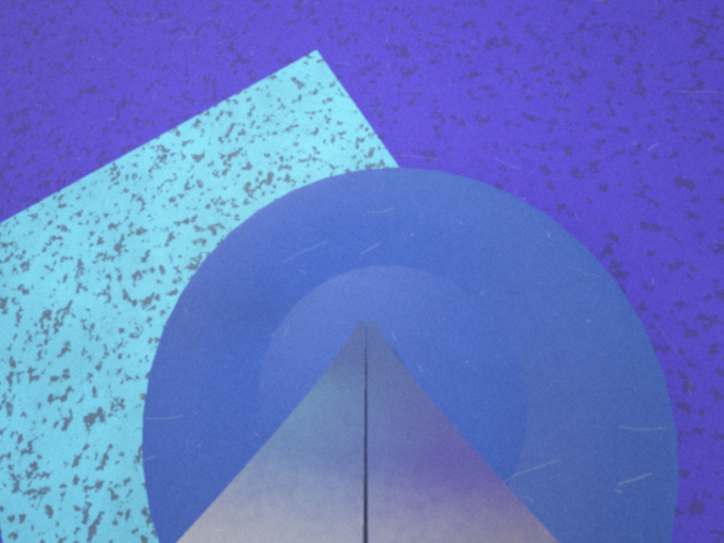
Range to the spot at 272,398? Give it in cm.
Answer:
Its depth is about 15.9 cm.
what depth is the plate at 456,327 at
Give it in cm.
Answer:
Roughly 15.9 cm.
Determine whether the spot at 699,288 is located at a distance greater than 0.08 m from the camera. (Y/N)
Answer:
Y.
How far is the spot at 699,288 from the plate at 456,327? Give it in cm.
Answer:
About 11.2 cm apart.
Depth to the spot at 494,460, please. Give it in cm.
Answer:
About 14.2 cm from the camera.
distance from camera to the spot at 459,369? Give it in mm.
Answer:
154 mm or so.
